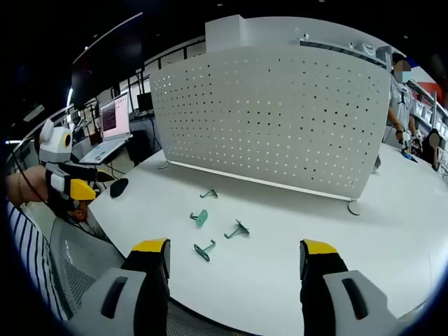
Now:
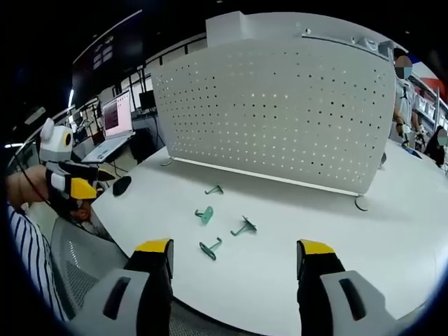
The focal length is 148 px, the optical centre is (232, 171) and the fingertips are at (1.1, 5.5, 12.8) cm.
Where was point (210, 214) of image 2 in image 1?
[205, 217]
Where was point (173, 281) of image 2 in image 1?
[169, 280]
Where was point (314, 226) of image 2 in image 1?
[306, 230]
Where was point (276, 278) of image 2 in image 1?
[271, 281]
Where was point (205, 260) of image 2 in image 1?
[199, 262]
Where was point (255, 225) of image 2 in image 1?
[248, 229]
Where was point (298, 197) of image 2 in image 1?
[290, 202]
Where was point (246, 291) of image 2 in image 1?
[239, 292]
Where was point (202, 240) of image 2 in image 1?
[196, 242]
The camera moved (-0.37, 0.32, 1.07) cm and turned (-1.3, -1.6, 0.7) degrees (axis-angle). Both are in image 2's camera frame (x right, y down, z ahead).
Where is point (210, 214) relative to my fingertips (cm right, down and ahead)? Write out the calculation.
Match in image 1: (205, 217)
Lens distortion: small
Without the rotation = (205, 217) rotated by (1.3, 1.6, -0.7) degrees = (210, 213)
Disparity in y = 213 − 214 = -1 px, too small to triangulate
Depth by eye ≈ 31.9 cm
Right of the camera ≈ -4.9 cm
Down from the camera ≈ 9.5 cm
Offset = (right, down, depth) − fingertips = (-4.9, 9.5, 31.9) − (1.1, 5.5, 12.8) = (-6.0, 4.0, 19.1) cm
Would closing now pinch that exact spot? no
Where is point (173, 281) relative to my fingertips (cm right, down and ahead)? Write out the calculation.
Match in image 1: (169, 280)
Lens distortion: too large to triangulate
Depth by eye ≈ 19.6 cm
Right of the camera ≈ -10.7 cm
Down from the camera ≈ 19.6 cm
Offset = (right, down, depth) − fingertips = (-10.7, 19.6, 19.6) − (1.1, 5.5, 12.8) = (-11.8, 14.1, 6.8) cm
Would closing now pinch that exact spot? no
